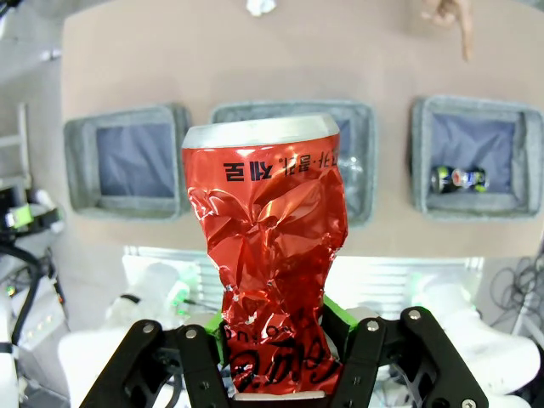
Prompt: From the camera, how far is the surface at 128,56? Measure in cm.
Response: 57.9cm.

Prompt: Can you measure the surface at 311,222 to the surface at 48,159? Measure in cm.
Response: 219.9cm.

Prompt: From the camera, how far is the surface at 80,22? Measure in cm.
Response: 56.6cm.

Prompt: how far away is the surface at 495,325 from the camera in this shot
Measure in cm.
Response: 155.7cm.

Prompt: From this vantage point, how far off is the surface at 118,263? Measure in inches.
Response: 71.0in.

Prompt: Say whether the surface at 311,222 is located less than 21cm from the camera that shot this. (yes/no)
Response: Yes.

